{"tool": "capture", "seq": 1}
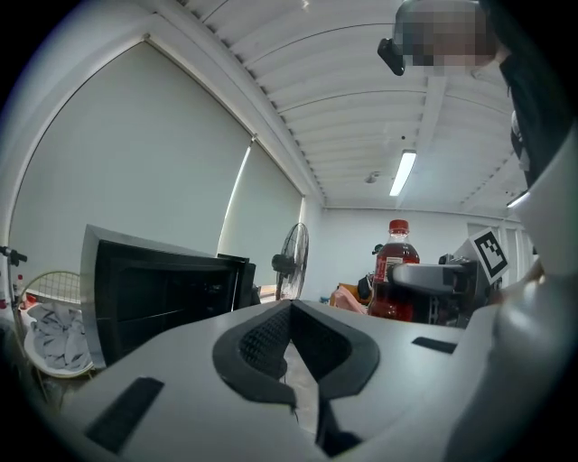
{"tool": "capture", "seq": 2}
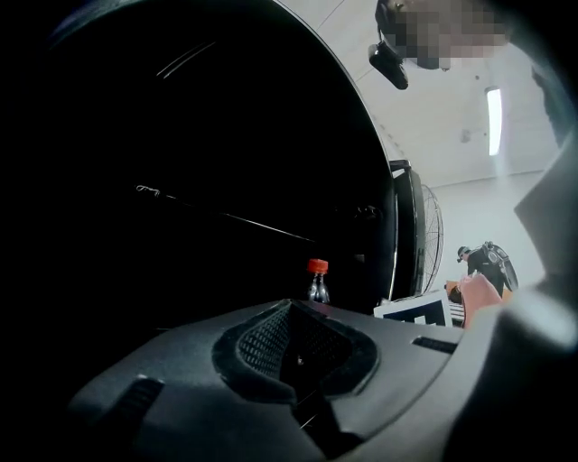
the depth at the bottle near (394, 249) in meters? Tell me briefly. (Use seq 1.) It's 0.15 metres away.
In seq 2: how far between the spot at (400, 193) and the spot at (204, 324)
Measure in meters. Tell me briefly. I get 0.35 metres.
